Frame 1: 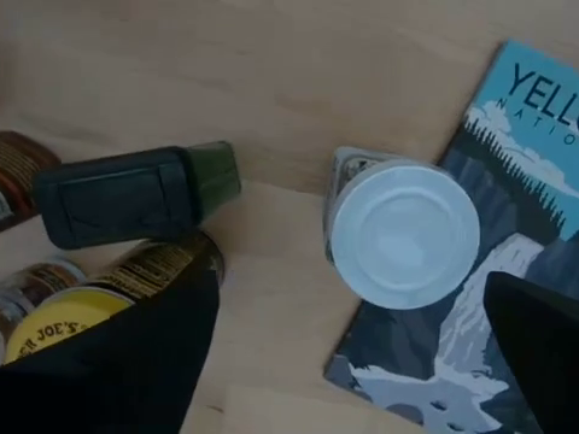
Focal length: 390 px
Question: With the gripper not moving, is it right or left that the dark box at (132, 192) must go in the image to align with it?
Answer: right

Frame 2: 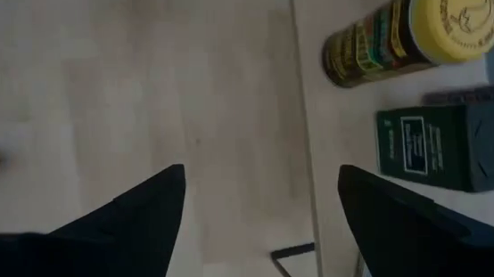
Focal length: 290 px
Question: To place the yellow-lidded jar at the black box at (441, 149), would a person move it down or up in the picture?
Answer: down

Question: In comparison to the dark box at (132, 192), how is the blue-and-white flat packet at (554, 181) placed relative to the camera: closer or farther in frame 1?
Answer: farther

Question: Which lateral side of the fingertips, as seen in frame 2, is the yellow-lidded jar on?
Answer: right

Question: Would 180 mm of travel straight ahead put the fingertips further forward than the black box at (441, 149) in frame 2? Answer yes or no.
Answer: yes

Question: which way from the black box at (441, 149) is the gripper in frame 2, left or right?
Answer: left

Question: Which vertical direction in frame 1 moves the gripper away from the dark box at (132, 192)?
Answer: down

